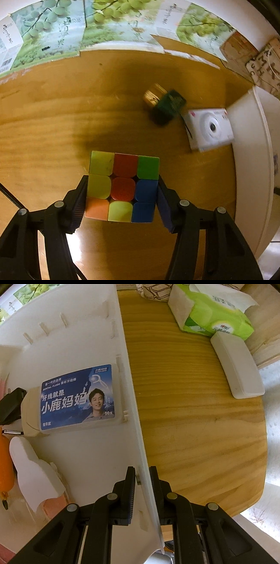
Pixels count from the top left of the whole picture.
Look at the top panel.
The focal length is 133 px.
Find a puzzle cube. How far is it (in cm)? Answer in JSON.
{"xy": [122, 187], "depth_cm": 9.4}
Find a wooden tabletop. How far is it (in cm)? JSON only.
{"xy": [38, 133], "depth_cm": 15.1}
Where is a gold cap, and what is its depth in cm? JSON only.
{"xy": [154, 96], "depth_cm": 14.1}
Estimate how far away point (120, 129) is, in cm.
16.2
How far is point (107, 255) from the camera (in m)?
0.132
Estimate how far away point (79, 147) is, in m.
0.154
